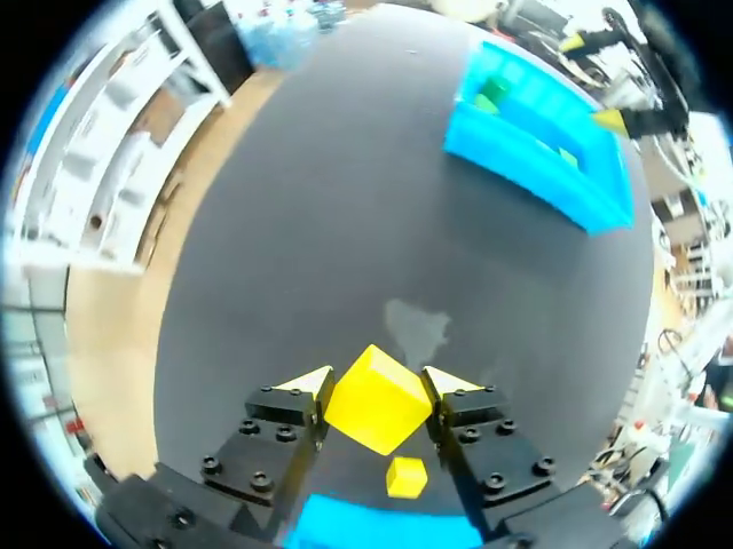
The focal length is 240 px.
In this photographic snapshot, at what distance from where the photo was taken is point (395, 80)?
0.223 meters

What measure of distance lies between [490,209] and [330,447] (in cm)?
28.2

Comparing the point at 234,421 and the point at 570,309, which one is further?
the point at 570,309

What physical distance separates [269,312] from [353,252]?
0.092m

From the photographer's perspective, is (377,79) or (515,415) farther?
(377,79)

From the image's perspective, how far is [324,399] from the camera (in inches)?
3.51

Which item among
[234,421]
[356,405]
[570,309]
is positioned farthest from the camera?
[570,309]

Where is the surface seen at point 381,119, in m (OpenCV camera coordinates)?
(0.005, -0.170, 0.216)

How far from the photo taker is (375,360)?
0.095 meters

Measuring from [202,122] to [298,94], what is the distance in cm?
145.6

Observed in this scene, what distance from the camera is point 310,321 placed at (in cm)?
19.8

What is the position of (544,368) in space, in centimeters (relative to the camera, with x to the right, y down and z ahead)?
(18.2, 9.7, 20.3)

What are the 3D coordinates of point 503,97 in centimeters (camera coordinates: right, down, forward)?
(15.4, -22.2, 20.1)

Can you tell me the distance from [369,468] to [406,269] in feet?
0.668

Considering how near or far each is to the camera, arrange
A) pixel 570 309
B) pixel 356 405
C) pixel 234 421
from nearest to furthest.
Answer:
1. pixel 356 405
2. pixel 234 421
3. pixel 570 309

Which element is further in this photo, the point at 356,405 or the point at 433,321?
the point at 433,321

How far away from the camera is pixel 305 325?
0.649 ft

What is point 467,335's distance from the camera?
20.3cm

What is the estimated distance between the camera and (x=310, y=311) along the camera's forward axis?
19.9cm

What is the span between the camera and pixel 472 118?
15.0 cm

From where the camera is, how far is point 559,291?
210 millimetres

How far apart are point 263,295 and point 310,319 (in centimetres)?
4.9

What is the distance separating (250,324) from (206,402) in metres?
0.114
